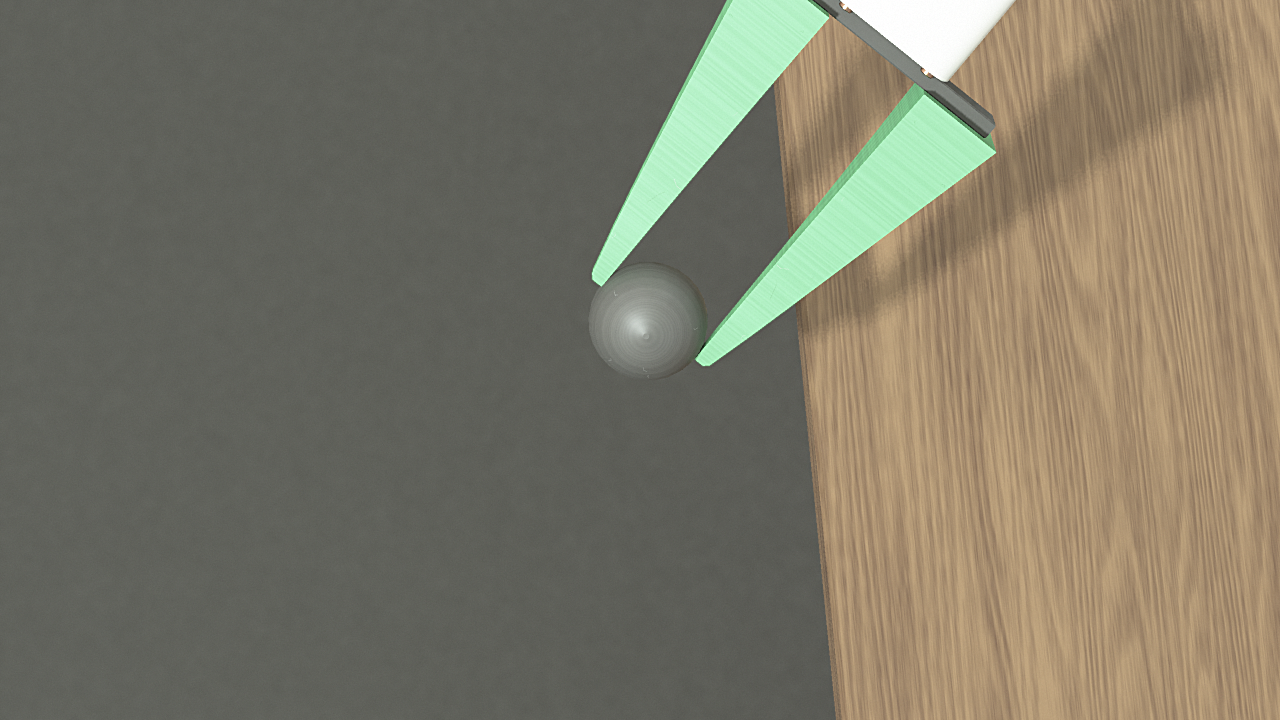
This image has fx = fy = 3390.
**Question:** How far is point (590, 319) from where the picture was taken?
**Answer:** Approx. 112.8 centimetres

**Question:** How far is point (1027, 210) from where the picture was taken?
**Answer:** Approx. 128.7 centimetres

**Question:** How far is the ball near (648, 321) from where the picture was taken?
**Answer:** Approx. 111.3 centimetres

**Question:** How far is point (733, 315) from where the picture was taken?
**Answer:** Approx. 112.7 centimetres

**Question:** How far is point (746, 22) from where the picture was taken?
**Answer:** Approx. 109.2 centimetres

**Question:** How far is point (721, 691) from where the picture was taken?
**Answer:** Approx. 187.1 centimetres

**Question:** If I'm looking through this camera, how far away is point (542, 334)?
**Answer:** Approx. 191.1 centimetres

**Question:** Camera-to-point (638, 180) range?
**Answer:** Approx. 111.5 centimetres

